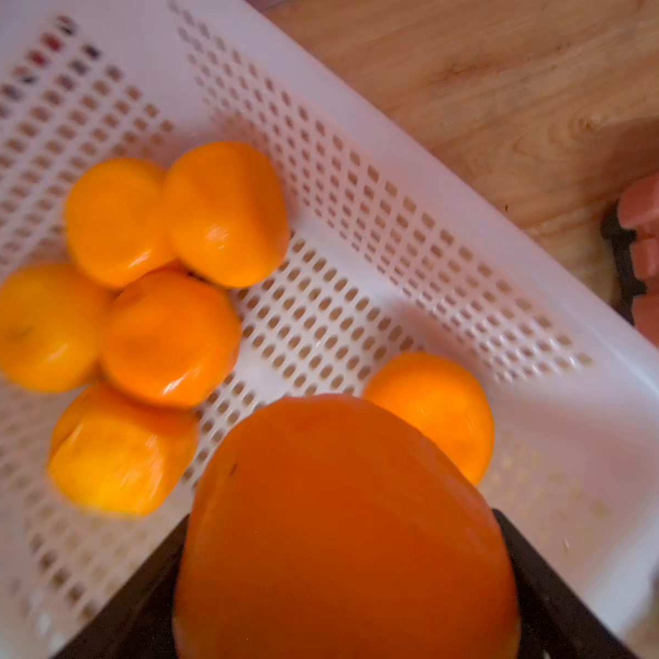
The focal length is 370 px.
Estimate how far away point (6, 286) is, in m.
0.214
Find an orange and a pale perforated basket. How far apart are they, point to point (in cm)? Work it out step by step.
Orange: at (423, 387), depth ~ 19.0 cm
Pale perforated basket: at (68, 83), depth ~ 18.9 cm
Offset across the image ~ 23.4 cm
Depth offset = 19.0 - 18.9 = 0.1 cm
Total distance = sqrt(offset across the image**2 + depth offset**2) = sqrt(23.4**2 + 0.1**2) = 23.4 cm
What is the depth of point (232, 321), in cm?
22.5
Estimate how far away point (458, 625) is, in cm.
6.1
